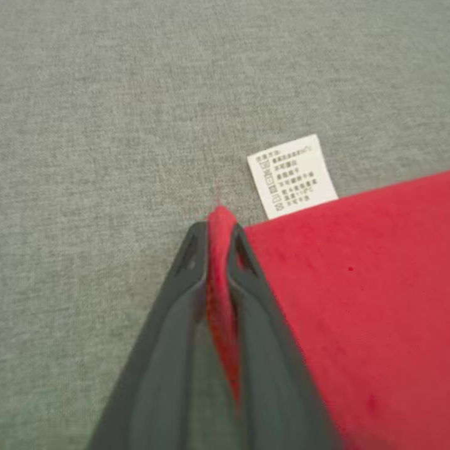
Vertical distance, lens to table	9.3 cm.
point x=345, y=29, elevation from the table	0.0 cm.
